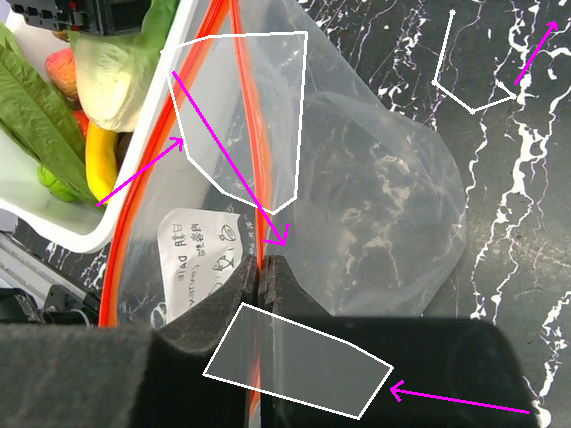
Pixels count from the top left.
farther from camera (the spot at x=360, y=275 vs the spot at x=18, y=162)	spot at x=18, y=162
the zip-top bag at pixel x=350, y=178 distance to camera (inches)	16
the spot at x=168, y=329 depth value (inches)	3
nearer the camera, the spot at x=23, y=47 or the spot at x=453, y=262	spot at x=453, y=262
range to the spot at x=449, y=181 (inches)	14
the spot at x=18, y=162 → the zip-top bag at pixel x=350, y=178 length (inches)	17
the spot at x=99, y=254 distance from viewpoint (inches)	22
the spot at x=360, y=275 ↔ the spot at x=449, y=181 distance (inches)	5
